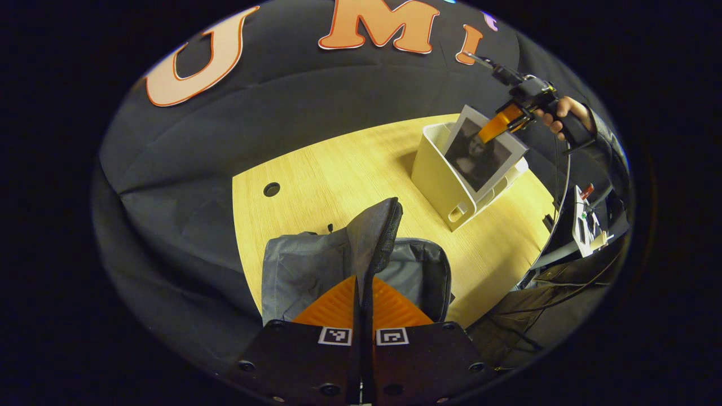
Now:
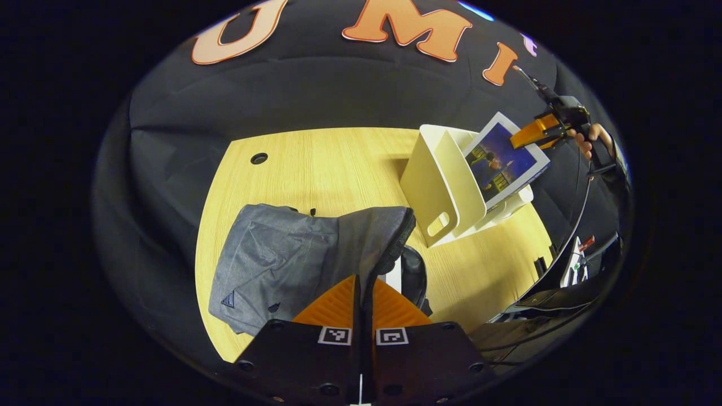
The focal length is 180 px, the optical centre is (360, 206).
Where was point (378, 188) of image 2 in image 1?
[394, 190]
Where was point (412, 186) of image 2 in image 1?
[423, 179]
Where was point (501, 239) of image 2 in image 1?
[510, 207]
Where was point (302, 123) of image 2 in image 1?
[299, 142]
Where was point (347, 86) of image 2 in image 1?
[334, 98]
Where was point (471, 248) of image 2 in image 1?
[487, 222]
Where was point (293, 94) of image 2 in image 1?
[283, 117]
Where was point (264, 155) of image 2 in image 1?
[275, 185]
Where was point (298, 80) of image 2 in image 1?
[285, 103]
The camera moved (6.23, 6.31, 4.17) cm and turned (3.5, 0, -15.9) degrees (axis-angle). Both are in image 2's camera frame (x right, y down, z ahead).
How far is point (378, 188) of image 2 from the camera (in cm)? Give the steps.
Same point in image 1: (394, 190)
Lens distortion: small
Corrected for the turn = (394, 190) rotated by (-3.5, 0, 15.9) degrees = (395, 211)
Parallax in y = 211 - 188 = 23 px
Pixels from centre = 211 - 206 = 5 px
Depth = (focal length * move down - pixels from centre * move ahead) / parallax = (180 * 6.31 - 5 * 4.17) / 23 = (1135.8 - 20.85) / 23 = 1114.95 / 23 = 48.5 cm
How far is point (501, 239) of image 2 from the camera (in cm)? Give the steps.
Same point in image 1: (510, 207)
Lens distortion: too large to triangulate
Depth ~ 44.1 cm
